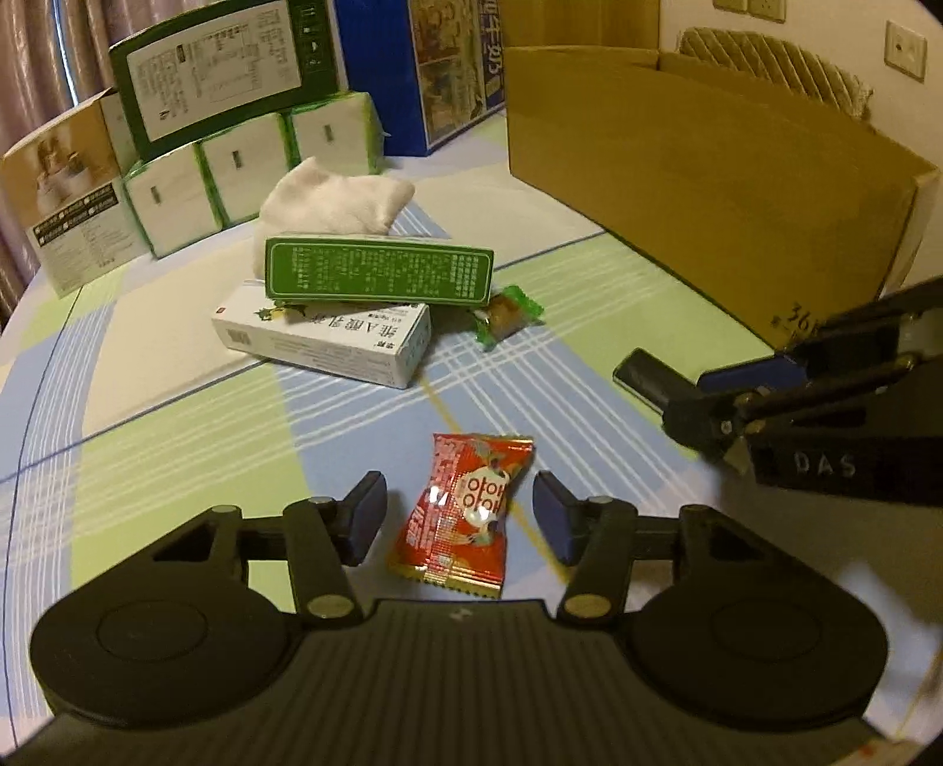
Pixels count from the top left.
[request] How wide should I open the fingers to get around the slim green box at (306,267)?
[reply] About 3.1cm.
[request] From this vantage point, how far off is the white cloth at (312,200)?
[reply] About 24.8cm.
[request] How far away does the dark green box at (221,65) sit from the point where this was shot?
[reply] About 26.9cm.
